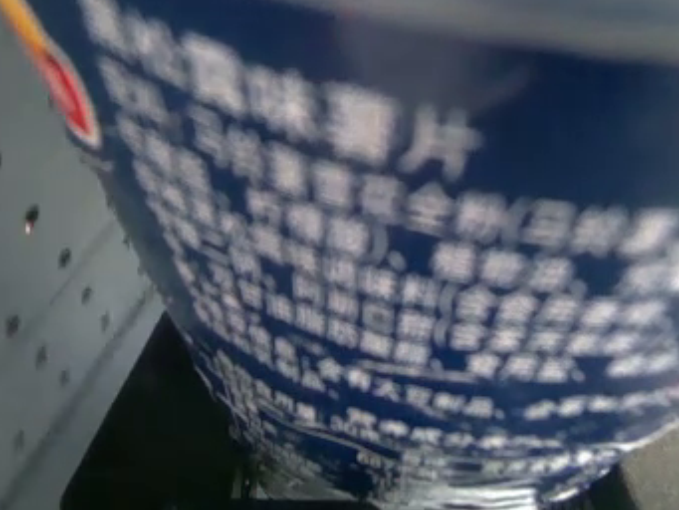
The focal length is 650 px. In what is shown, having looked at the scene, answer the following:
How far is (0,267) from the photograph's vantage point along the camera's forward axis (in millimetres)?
180

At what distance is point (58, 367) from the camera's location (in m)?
0.227

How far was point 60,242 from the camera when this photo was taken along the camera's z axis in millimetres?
201

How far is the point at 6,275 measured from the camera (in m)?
0.184

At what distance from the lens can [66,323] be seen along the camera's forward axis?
0.723 feet

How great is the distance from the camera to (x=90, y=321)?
235 mm

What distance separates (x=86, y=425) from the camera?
0.825 feet

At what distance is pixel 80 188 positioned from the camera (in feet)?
0.651
